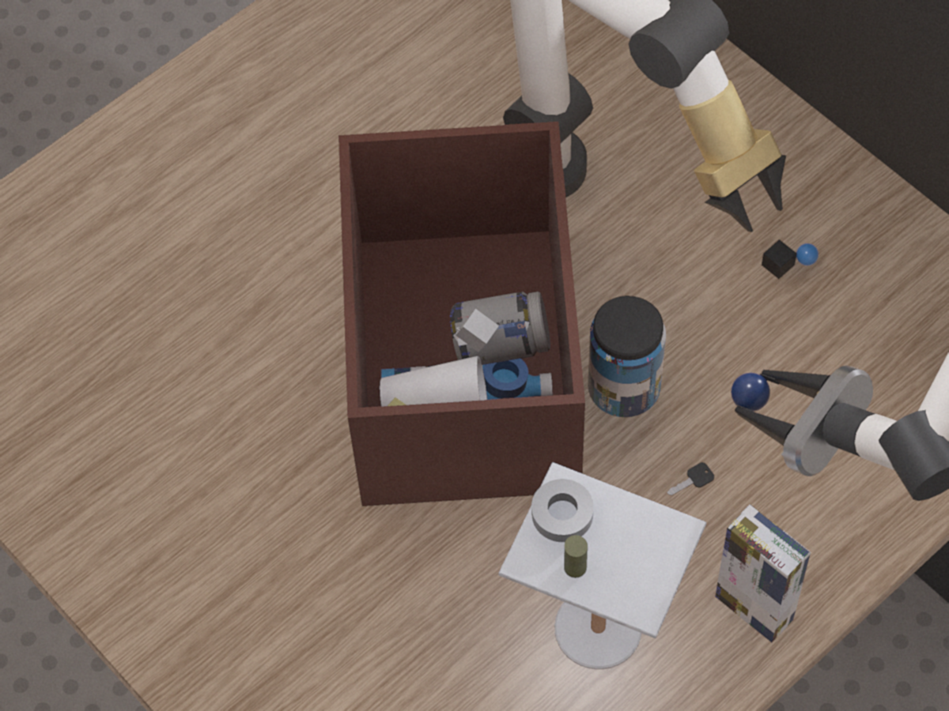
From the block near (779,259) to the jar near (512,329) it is 0.4m.
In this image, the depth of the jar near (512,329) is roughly 2.5m.
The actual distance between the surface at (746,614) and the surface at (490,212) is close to 0.6m.
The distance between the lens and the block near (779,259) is 2.7m.
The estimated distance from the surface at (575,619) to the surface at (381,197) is 0.6m.
